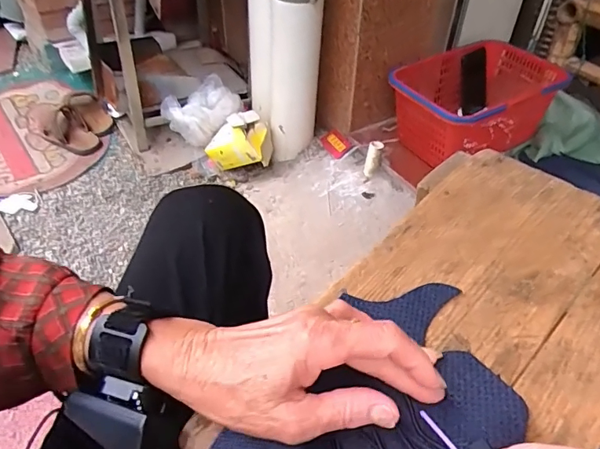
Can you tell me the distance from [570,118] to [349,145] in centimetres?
51.8

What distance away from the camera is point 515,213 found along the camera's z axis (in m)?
0.410

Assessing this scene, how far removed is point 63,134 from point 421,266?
3.796 feet

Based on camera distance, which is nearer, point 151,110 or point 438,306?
point 438,306

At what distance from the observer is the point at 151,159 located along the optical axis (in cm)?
120.4

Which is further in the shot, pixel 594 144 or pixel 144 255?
pixel 594 144

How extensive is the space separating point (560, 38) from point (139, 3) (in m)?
1.185

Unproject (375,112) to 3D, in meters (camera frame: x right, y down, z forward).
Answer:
(0.182, -0.268, 1.147)

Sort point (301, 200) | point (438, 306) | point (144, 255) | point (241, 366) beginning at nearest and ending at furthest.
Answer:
1. point (241, 366)
2. point (438, 306)
3. point (144, 255)
4. point (301, 200)

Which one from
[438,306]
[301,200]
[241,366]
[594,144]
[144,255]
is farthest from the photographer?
[594,144]

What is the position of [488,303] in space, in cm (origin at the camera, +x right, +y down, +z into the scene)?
(14.0, 5.9, 35.7)

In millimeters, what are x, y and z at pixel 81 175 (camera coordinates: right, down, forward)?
(-534, -120, 1168)

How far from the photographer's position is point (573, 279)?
0.361 metres

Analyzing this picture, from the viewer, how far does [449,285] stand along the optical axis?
14.52 inches

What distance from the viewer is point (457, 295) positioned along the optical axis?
36.2 cm

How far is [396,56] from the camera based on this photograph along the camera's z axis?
107.0 centimetres

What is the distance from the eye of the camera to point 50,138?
49.57 inches

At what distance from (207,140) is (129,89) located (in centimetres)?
21.8

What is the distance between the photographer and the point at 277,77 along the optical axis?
107.7 cm

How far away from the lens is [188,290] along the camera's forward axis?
43.9cm

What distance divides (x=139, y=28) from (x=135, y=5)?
126mm

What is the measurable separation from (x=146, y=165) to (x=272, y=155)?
318 mm
